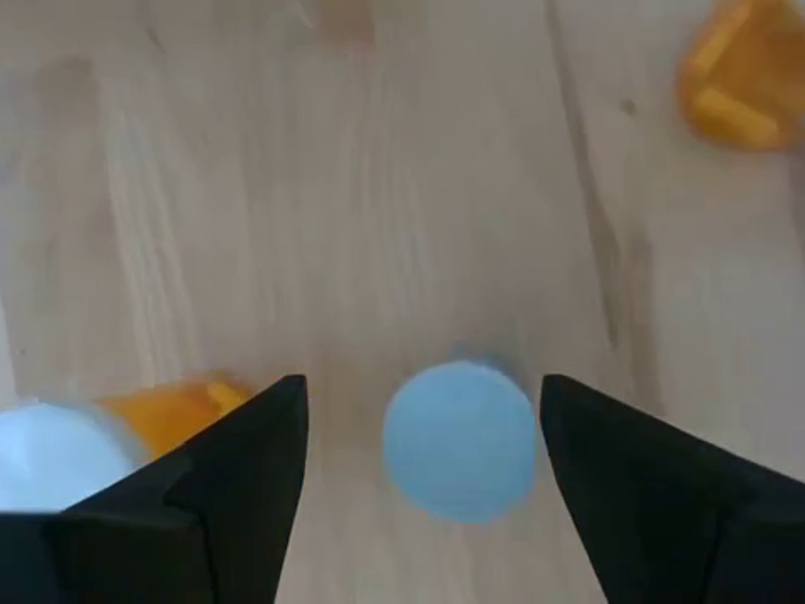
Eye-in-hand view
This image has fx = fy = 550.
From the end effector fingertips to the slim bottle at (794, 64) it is 118 millimeters.
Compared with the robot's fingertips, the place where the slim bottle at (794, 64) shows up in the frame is higher.
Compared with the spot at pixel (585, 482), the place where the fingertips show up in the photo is higher.
